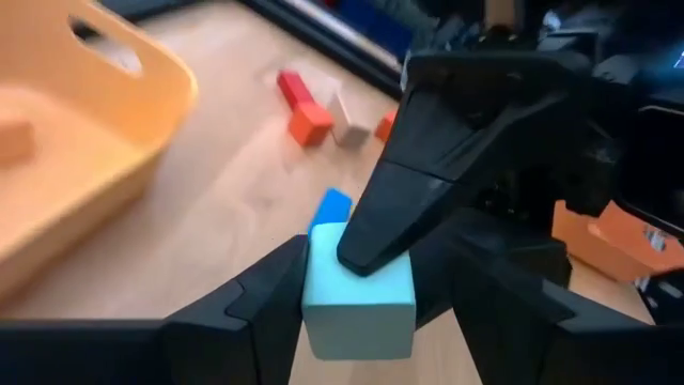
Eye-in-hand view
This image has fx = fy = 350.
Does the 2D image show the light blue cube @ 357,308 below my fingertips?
Yes.
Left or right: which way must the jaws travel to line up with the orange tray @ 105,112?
I'd say left.
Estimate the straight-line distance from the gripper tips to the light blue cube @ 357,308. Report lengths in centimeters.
Estimated at 2.3 centimeters.
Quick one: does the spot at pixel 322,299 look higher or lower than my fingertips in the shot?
In the shot, the spot at pixel 322,299 appears lower than the fingertips.
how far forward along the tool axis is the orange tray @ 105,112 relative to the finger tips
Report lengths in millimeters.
Around 136 millimeters to go.
